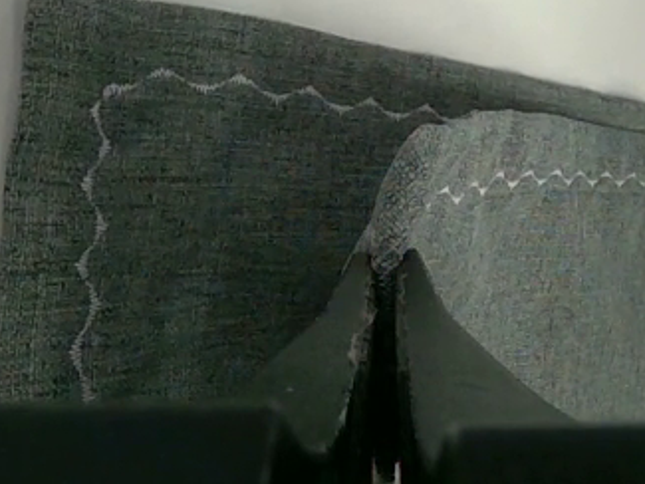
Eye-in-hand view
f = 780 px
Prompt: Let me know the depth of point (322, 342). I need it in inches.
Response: 4.0 in

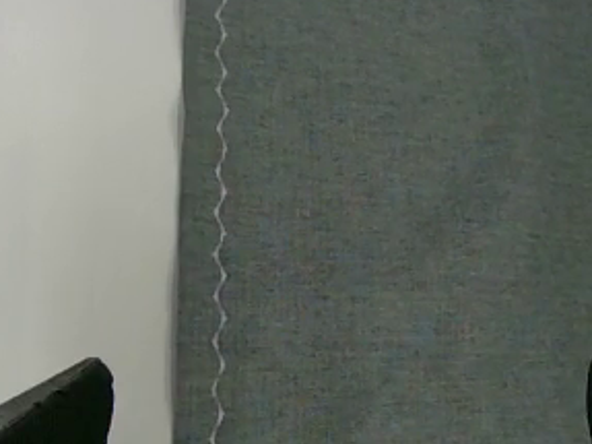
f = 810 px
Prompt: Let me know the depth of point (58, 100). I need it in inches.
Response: 15.7 in

